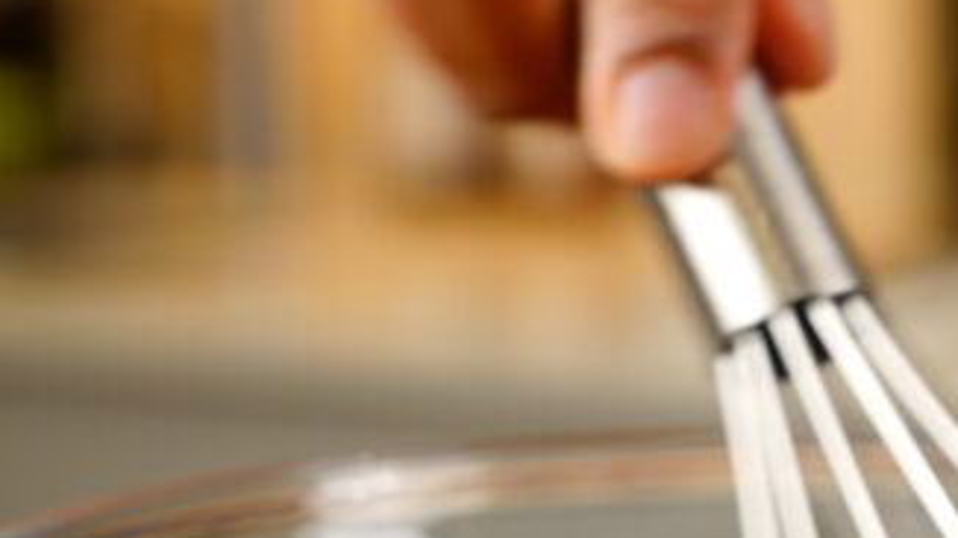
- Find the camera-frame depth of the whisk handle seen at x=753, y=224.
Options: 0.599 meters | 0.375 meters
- 0.599 meters
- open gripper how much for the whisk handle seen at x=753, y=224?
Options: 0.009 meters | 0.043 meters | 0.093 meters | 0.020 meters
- 0.020 meters
